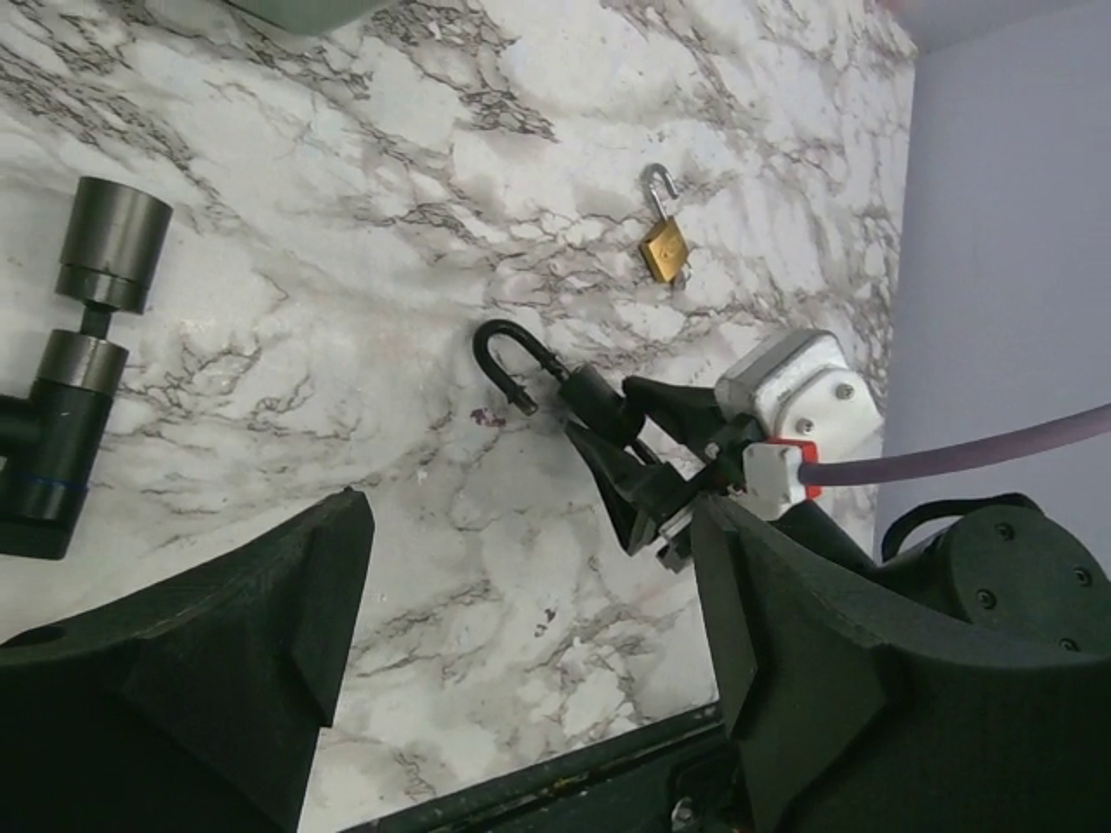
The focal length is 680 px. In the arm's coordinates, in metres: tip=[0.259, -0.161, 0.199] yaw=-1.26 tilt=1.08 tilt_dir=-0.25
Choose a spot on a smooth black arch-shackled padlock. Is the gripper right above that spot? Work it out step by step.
Smooth black arch-shackled padlock: at (587, 394)
Going straight down, the gripper lands at: (228, 461)
Gap right in the picture ≈ 0.167 m
Gap up in the picture ≈ 0.029 m
Picture right, in the arm's axes = (cos(yaw), sin(yaw)) = (cos(-1.26), sin(-1.26)) = (0.306, -0.952)
Picture up, in the arm's axes = (-sin(yaw), cos(yaw)) = (0.952, 0.306)
Move = gap right · picture right + gap up · picture up = 0.167 · (0.306, -0.952) + 0.029 · (0.952, 0.306) = (0.079, -0.150) m
New position = tip + move = (0.259, -0.161) + (0.079, -0.150) = (0.338, -0.311) m
Length of the move = √(0.079² + (-0.150)²) = 0.170 m
Lined up (within 0.02 m)? 0.170 ≥ 0.02, so no
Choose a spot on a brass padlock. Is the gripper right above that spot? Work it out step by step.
Brass padlock: at (665, 250)
Going straight down, the gripper lands at: (228, 461)
Gap right in the picture ≈ 0.277 m
Gap up in the picture ≈ 0.129 m
Picture right, in the arm's axes = (cos(yaw), sin(yaw)) = (cos(-1.26), sin(-1.26)) = (0.306, -0.952)
Picture up, in the arm's axes = (-sin(yaw), cos(yaw)) = (0.952, 0.306)
Move = gap right · picture right + gap up · picture up = 0.277 · (0.306, -0.952) + 0.129 · (0.952, 0.306) = (0.208, -0.224) m
New position = tip + move = (0.259, -0.161) + (0.208, -0.224) = (0.467, -0.385) m
Length of the move = √(0.208² + (-0.224)²) = 0.306 m
Lined up (within 0.02 m)? 0.306 ≥ 0.02, so no
